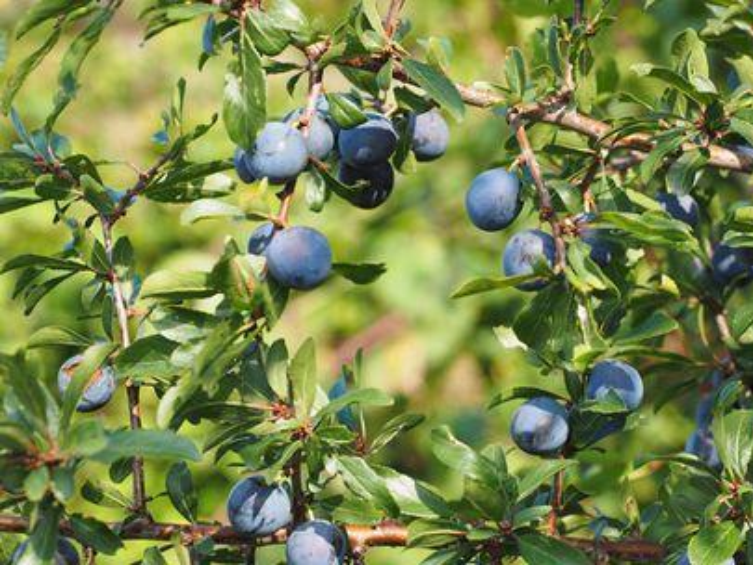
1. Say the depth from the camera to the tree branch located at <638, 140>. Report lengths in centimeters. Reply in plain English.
Seen from the camera, the tree branch located at <638, 140> lies at a depth of 43.7 cm.
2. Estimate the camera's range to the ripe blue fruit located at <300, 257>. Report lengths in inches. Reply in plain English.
The estimated depth of the ripe blue fruit located at <300, 257> from the camera is 14.9 in.
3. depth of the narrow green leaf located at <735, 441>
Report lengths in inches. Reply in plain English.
The z-distance from the camera to the narrow green leaf located at <735, 441> is 16.3 in.
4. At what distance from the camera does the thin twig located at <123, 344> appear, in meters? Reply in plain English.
The thin twig located at <123, 344> appears at a camera distance of 0.394 m.
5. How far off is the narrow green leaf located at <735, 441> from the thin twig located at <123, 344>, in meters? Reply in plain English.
The narrow green leaf located at <735, 441> lies at a distance from the thin twig located at <123, 344> of about 0.130 m.
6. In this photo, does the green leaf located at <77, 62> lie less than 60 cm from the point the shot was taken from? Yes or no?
Yes.
